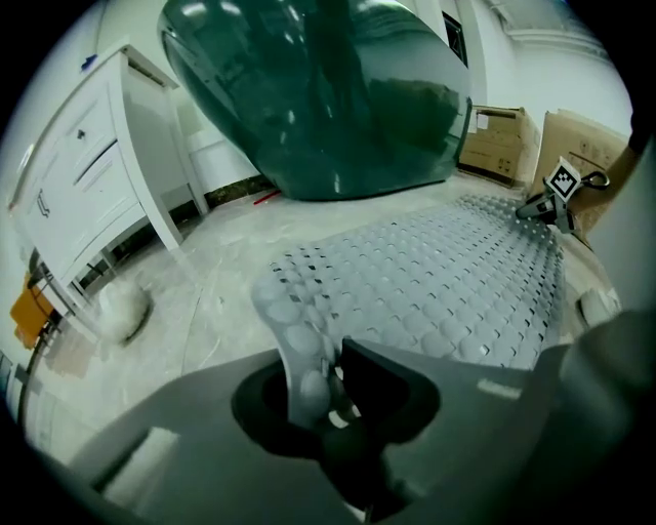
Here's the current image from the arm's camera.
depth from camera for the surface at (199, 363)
128 mm

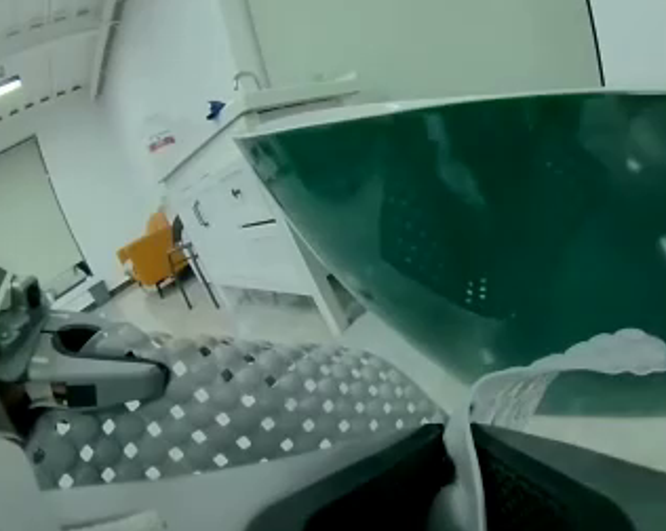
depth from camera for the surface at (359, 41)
1156 mm

